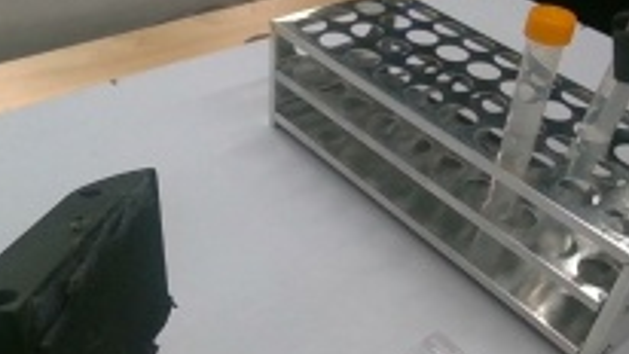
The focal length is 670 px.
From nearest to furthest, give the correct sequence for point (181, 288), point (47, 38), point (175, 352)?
point (175, 352), point (181, 288), point (47, 38)

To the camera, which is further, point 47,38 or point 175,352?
point 47,38

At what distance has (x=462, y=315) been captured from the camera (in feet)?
1.027

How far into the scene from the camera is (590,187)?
27.8 centimetres

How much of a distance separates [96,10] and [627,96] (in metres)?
2.052

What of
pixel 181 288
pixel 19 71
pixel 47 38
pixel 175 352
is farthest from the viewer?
pixel 47 38

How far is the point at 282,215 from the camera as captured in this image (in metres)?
0.365

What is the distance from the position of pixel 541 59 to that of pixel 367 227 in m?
0.129

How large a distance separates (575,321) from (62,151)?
299mm

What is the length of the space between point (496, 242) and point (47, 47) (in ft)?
5.992

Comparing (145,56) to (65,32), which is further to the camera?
(65,32)

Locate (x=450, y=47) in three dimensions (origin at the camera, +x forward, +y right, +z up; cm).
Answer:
(37.7, 7.8, 7.4)

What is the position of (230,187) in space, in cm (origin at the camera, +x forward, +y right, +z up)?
(38.2, -4.7, -0.6)

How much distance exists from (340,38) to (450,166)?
107mm

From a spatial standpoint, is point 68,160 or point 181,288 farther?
point 68,160

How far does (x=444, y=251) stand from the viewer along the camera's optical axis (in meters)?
0.334

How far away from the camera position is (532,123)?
0.303m

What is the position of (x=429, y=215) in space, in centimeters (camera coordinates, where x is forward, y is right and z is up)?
(34.3, 6.0, -2.0)

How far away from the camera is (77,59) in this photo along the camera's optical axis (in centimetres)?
52.6

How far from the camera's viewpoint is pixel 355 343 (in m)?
0.297

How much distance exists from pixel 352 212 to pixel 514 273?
3.95 inches

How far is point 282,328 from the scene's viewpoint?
0.303 m

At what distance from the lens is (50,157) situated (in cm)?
39.4
